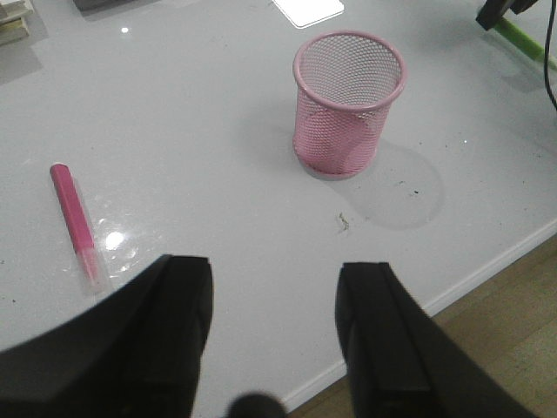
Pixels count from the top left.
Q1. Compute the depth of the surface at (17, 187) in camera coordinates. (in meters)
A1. Estimated at 0.400 meters.

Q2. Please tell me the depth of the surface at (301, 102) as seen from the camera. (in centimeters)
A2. The camera is 35.0 centimeters from the surface at (301, 102).

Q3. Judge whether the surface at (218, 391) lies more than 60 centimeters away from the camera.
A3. no

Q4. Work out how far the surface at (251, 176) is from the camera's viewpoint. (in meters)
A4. Roughly 0.405 meters.

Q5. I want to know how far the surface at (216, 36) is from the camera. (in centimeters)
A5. The camera is 50.8 centimeters from the surface at (216, 36).

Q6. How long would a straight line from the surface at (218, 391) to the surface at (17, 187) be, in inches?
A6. Looks like 10.4 inches.

